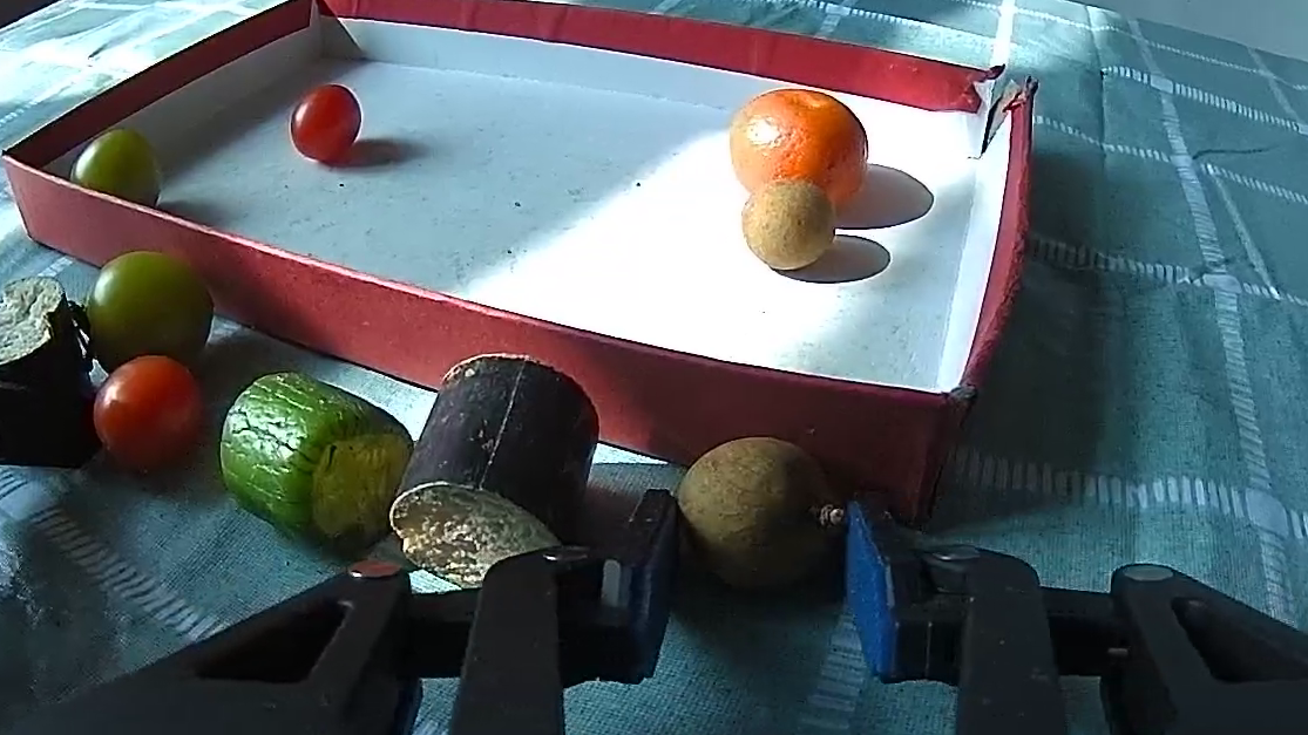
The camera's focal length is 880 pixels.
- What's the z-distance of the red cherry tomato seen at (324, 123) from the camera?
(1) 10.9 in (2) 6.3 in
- (1)
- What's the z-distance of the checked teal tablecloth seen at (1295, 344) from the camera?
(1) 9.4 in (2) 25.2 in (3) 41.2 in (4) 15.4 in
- (1)
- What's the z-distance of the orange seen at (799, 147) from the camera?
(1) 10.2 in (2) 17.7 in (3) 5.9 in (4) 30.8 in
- (1)
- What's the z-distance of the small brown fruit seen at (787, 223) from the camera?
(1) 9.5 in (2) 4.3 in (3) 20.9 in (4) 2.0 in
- (1)
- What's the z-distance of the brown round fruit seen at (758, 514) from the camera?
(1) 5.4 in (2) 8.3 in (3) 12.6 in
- (1)
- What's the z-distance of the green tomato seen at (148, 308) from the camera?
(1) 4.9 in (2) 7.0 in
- (2)
